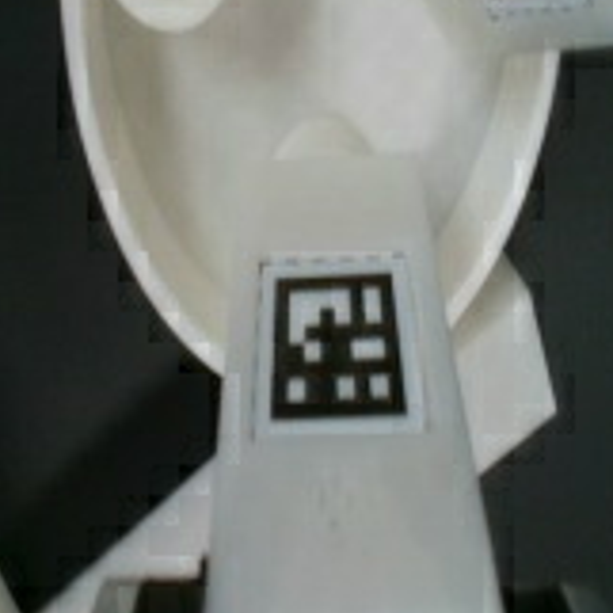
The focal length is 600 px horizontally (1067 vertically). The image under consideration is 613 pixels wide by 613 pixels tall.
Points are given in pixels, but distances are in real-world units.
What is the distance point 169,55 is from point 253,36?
2.0 centimetres

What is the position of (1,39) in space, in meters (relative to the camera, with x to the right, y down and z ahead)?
(-0.075, -0.037, 0.148)

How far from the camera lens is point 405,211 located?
0.330 feet

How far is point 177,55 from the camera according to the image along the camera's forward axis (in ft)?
0.475

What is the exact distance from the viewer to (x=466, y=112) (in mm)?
149

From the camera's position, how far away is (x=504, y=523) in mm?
191

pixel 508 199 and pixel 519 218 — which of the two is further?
pixel 519 218

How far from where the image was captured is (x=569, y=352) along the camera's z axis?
17.9 centimetres

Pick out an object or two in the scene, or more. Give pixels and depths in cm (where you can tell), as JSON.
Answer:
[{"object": "seat", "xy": [161, 116], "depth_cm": 14.6}, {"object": "held leg", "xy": [340, 363]}]

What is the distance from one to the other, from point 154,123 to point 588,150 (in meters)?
0.116

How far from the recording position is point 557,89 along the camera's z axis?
16.2 centimetres

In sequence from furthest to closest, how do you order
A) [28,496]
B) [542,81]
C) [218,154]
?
[28,496], [218,154], [542,81]

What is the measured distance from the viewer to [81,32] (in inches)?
4.84

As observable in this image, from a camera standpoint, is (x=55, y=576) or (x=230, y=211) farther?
(x=55, y=576)

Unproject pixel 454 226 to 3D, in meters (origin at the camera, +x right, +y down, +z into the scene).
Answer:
(0.036, -0.011, 0.147)

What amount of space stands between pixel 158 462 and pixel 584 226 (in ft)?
0.421

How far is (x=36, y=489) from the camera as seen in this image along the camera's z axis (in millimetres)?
176
